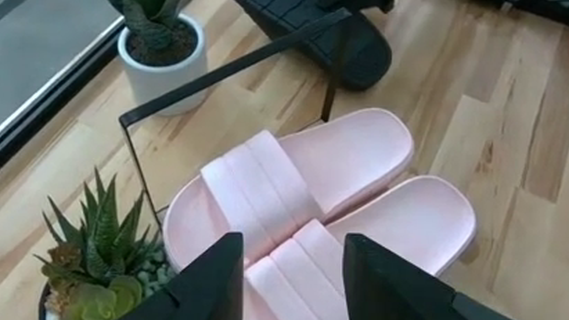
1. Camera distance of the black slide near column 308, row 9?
It's roughly 530 mm from the lens.
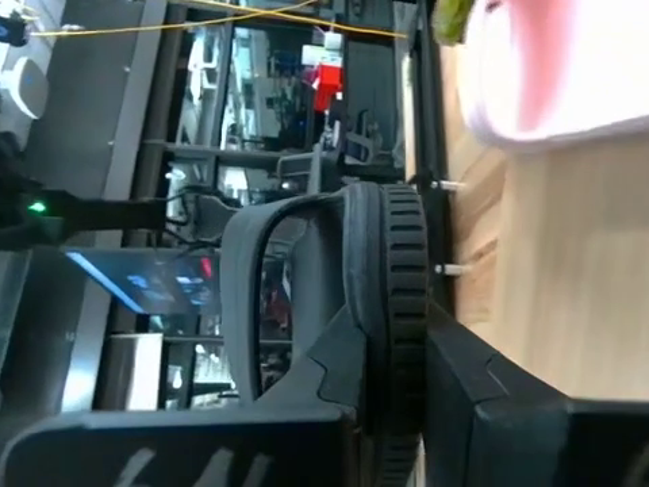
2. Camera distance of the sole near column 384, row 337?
It's roughly 87 mm from the lens.
